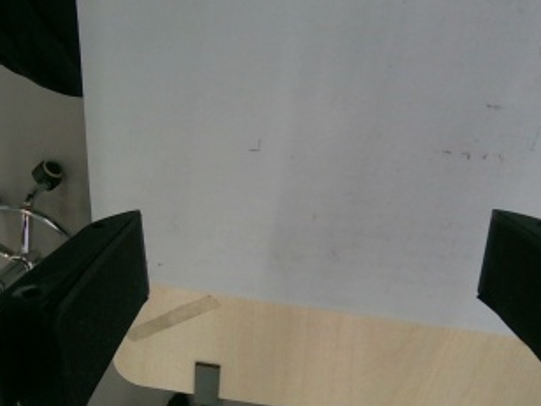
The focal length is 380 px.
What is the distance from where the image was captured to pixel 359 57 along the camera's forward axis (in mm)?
195

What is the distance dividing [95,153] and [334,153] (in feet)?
0.46

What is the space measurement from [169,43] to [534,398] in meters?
0.36

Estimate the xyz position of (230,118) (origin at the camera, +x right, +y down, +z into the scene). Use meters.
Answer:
(-0.022, -0.047, 0.213)

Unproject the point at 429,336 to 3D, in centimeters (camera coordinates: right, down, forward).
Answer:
(11.8, 9.9, 27.9)

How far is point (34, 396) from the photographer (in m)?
0.06

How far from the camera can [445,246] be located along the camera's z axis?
9.03 inches

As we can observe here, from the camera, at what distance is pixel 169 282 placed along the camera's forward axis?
0.26 metres

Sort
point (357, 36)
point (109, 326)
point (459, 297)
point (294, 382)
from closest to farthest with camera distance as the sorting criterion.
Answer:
1. point (109, 326)
2. point (357, 36)
3. point (459, 297)
4. point (294, 382)

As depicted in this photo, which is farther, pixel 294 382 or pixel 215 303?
pixel 294 382

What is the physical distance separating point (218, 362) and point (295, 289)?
0.11 meters

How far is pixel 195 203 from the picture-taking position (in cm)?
23.4

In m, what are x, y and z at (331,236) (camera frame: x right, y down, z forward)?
(0.037, 0.021, 0.234)

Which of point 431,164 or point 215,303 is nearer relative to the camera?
point 431,164

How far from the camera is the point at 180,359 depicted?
1.010 feet

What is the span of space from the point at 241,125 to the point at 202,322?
160 mm

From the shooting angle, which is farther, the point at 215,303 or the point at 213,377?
the point at 213,377

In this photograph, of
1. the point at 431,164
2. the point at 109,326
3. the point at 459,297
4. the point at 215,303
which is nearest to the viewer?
the point at 109,326

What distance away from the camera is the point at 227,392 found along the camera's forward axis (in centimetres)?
31.6

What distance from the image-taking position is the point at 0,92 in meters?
0.94

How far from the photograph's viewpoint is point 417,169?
214mm

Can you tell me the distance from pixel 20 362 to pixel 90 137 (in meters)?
0.19

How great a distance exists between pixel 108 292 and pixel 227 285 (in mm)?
182
